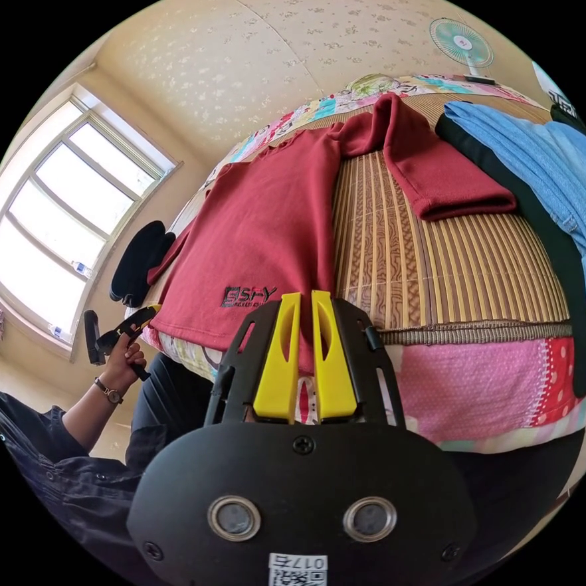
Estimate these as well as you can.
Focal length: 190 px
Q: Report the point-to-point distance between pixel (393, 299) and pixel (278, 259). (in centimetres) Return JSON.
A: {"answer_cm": 16}
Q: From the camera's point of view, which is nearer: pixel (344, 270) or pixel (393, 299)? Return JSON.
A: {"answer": "pixel (393, 299)"}
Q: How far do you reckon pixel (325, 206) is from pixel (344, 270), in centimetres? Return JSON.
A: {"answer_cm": 12}
